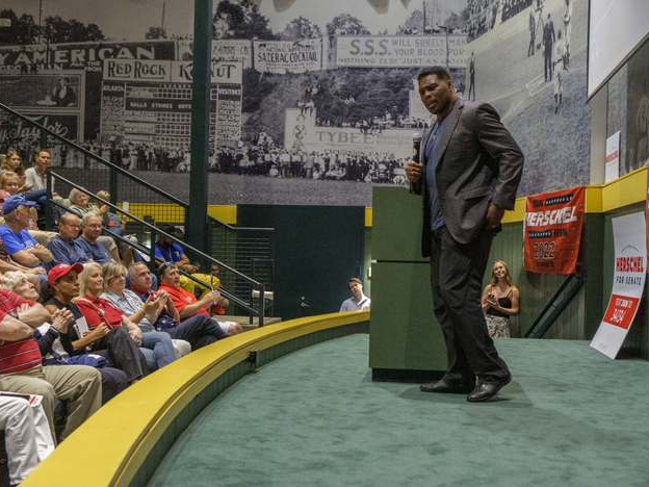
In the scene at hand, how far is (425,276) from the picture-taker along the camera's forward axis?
2.83 metres

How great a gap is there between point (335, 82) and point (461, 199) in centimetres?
780

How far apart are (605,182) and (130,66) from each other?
7.56 m

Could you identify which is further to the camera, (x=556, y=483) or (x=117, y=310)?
(x=117, y=310)

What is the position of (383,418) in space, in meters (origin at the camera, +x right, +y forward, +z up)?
(0.21, 2.14, -0.63)

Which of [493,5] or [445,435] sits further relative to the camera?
[493,5]

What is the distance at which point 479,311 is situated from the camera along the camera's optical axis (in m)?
2.38

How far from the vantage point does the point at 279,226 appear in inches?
379

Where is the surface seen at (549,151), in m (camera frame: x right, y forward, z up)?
(2.60, 6.88, 1.06)

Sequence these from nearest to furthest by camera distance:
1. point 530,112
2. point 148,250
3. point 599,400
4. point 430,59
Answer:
point 599,400
point 148,250
point 530,112
point 430,59

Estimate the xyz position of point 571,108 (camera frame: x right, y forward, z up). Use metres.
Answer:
(2.67, 6.45, 1.46)

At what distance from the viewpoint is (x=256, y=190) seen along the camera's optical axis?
31.9 ft

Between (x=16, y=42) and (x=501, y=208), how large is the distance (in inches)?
388

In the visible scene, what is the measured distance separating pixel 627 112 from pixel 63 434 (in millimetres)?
4584

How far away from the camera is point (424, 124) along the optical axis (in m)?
9.69

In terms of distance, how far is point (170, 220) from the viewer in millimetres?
8858

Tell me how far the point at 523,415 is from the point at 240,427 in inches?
40.7

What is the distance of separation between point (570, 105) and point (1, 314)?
236 inches

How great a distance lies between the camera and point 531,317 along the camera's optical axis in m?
6.33

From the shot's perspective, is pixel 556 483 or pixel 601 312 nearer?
pixel 556 483

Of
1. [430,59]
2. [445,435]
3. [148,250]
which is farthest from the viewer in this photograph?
[430,59]

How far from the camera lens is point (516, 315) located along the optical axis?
6.66 meters

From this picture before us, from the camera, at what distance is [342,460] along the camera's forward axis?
1.70 m
